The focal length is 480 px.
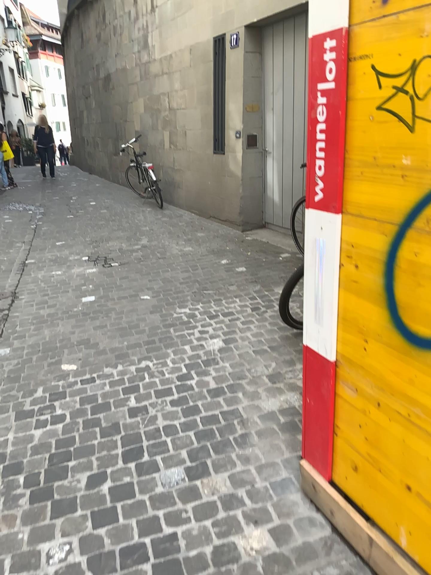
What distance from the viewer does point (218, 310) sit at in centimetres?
372

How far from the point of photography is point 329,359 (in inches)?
63.3

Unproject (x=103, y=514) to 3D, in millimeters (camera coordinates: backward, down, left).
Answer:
(-1868, 911, 435)

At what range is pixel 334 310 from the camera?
1.55 meters

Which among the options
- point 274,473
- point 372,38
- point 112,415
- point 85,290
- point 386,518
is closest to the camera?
point 372,38

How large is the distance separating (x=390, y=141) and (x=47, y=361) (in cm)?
260

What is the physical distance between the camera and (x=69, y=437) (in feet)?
7.72

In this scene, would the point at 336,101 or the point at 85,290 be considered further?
the point at 85,290

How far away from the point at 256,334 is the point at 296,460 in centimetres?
126

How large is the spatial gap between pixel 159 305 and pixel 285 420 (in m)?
1.81

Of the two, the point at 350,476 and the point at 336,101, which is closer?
the point at 336,101

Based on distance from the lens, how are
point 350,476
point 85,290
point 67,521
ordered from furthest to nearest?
point 85,290 → point 67,521 → point 350,476

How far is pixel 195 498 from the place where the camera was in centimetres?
191

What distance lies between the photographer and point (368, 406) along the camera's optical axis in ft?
4.89

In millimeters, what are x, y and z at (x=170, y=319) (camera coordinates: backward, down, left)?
(-3621, 286, 333)

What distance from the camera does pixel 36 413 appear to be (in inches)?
101

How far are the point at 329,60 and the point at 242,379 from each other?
1.83 metres

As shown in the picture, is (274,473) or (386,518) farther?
(274,473)

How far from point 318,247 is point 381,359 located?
1.31 ft

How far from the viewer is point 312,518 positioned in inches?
70.4

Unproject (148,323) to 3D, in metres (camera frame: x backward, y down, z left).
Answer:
(-3.57, 0.32, 0.50)

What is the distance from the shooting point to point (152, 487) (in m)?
1.99

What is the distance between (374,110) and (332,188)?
255 mm
